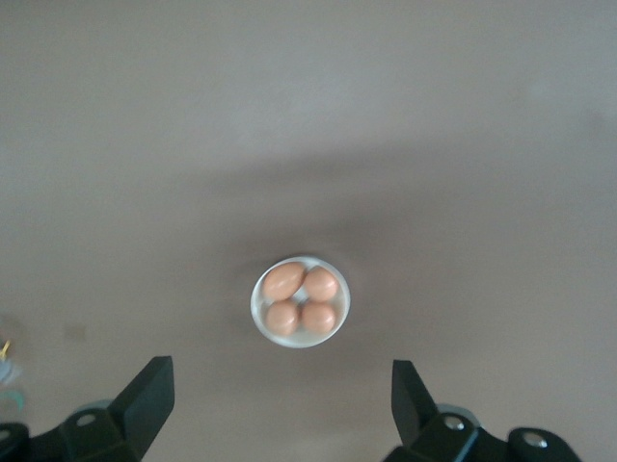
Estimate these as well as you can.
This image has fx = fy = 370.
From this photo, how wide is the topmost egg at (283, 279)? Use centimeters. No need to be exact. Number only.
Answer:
4
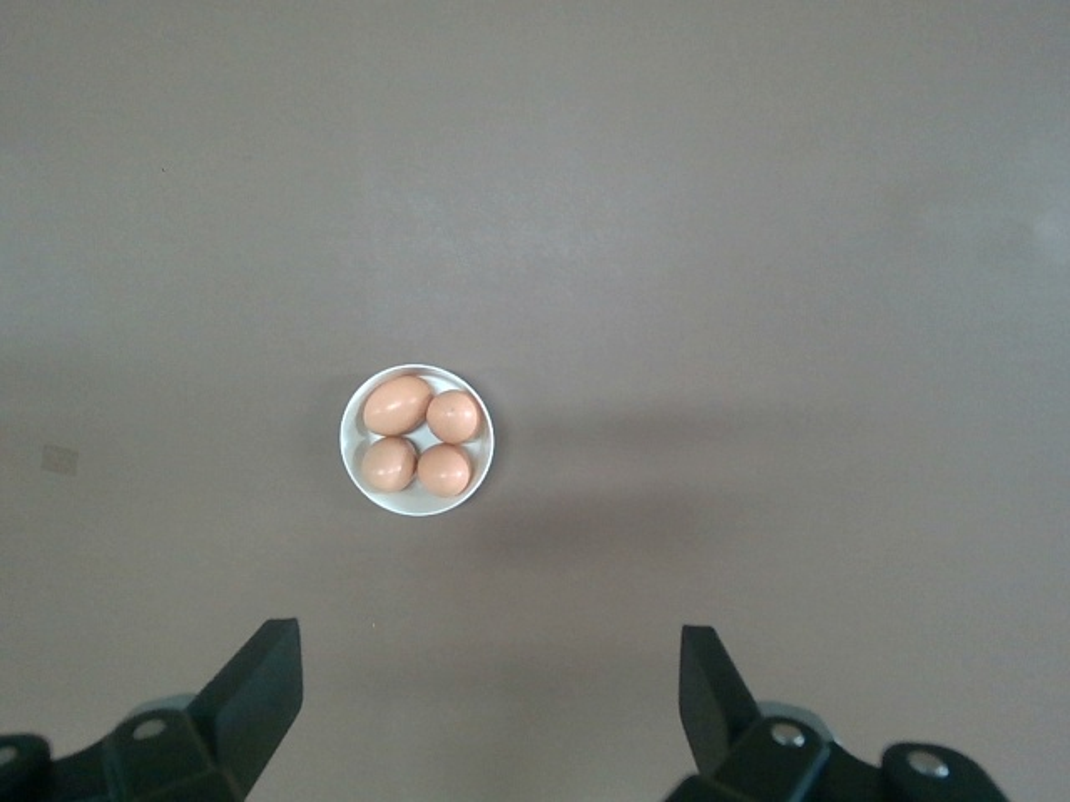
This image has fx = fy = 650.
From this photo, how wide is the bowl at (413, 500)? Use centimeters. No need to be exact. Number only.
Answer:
12
